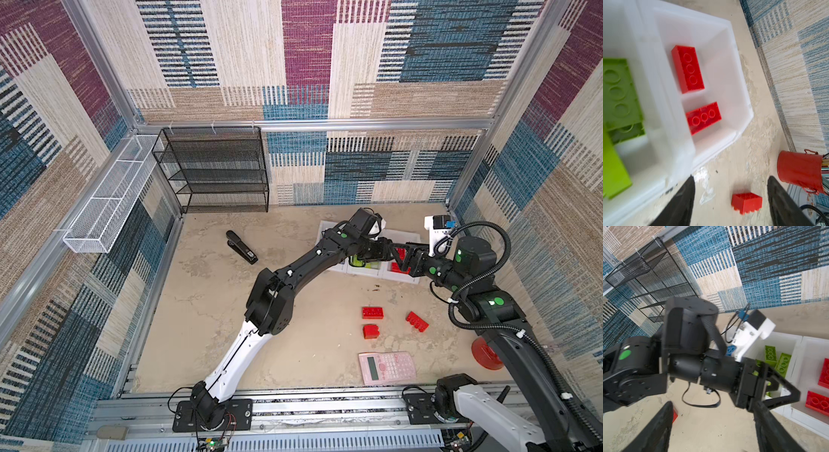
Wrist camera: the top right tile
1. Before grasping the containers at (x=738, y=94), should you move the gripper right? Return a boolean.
True
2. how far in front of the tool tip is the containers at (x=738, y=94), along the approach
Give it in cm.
Approximately 12.9 cm.
